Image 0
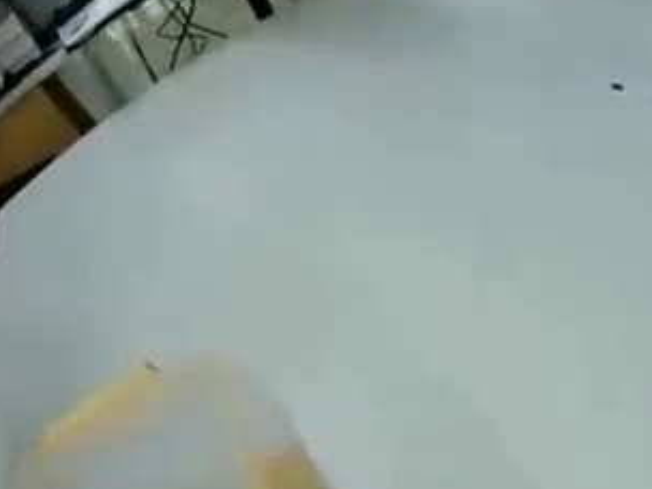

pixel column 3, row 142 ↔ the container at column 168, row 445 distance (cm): 187.4
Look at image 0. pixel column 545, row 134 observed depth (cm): 28.4
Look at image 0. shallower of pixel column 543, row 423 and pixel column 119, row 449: pixel column 543, row 423
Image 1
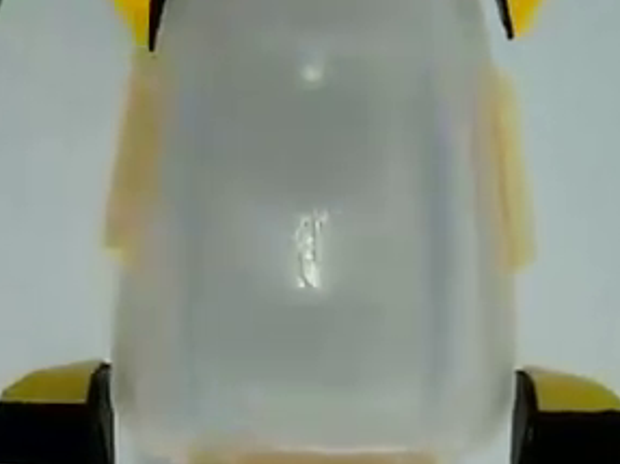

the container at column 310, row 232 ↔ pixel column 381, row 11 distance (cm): 12.4
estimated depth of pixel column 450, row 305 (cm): 18.6
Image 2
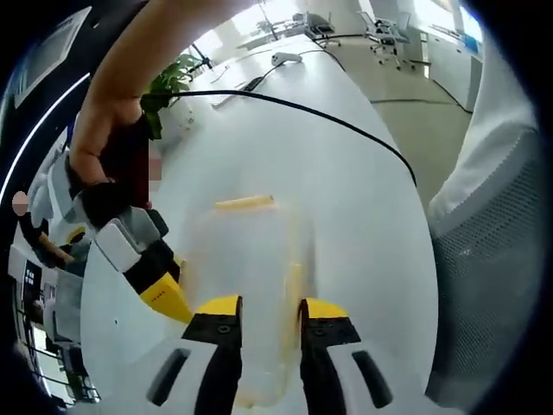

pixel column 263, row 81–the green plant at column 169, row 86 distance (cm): 31.2
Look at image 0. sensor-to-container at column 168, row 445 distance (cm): 21.5
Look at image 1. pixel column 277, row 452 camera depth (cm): 17.4
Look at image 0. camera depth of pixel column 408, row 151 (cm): 31.3
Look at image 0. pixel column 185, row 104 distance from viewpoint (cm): 51.3
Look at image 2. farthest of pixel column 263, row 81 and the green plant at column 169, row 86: pixel column 263, row 81
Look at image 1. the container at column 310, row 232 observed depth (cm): 19.0
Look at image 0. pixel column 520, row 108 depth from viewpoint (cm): 31.1
